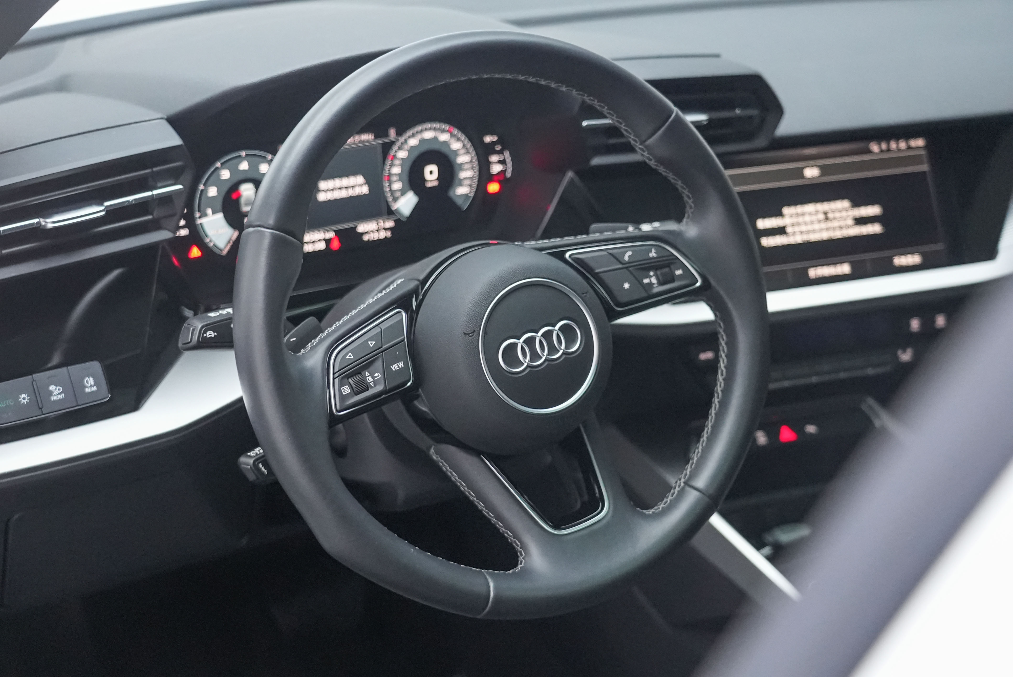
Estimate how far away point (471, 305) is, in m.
0.896
